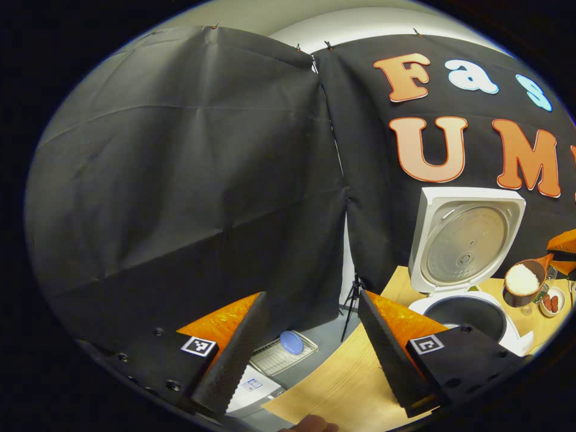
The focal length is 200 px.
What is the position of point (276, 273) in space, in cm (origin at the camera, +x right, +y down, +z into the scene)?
(-4.5, 24.1, 67.3)

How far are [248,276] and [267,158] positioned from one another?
431 mm

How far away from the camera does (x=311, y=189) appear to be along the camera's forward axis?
0.76m

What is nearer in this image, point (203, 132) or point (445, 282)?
point (445, 282)

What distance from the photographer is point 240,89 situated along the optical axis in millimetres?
509

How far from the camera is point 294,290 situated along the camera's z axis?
0.77m

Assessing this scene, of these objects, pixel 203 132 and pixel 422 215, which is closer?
pixel 422 215

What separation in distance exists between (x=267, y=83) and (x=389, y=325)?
0.86 m

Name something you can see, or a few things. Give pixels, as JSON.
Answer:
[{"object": "white rice cooker", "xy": [469, 302]}, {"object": "wooden spoon", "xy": [524, 279]}, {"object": "wooden table", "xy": [341, 384]}]

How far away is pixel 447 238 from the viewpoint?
0.23 metres

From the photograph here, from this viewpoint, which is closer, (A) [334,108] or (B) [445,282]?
(B) [445,282]

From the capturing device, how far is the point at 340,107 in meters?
0.80

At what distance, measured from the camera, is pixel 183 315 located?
41.1 centimetres

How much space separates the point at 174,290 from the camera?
40.0cm

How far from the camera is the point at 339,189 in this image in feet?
2.97

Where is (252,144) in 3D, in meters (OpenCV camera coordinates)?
(-0.115, -0.247, 0.547)

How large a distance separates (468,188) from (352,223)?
0.76 meters

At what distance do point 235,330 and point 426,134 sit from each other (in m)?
0.86
